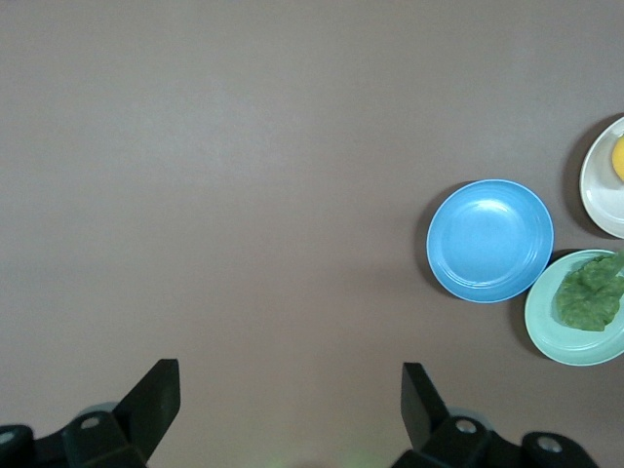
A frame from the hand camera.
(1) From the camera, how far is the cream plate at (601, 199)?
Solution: around 58.4 cm
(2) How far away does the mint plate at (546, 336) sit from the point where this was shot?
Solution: around 62.2 cm
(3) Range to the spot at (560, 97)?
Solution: around 57.2 cm
